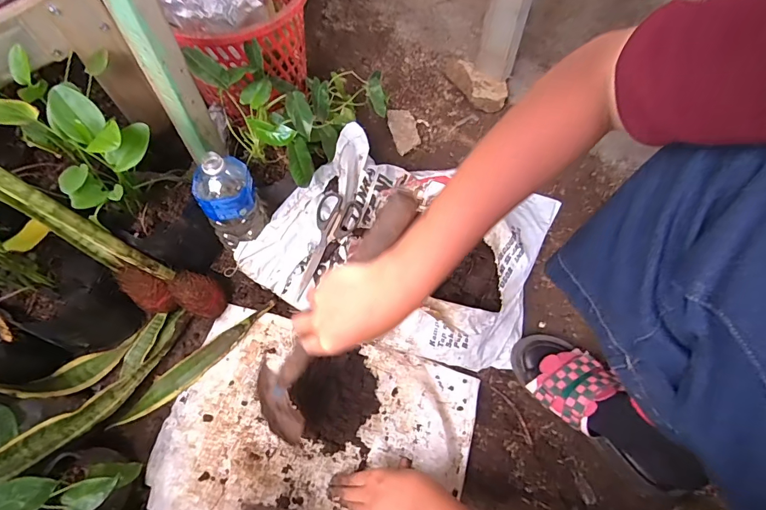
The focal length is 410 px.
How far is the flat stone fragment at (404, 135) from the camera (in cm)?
88.9
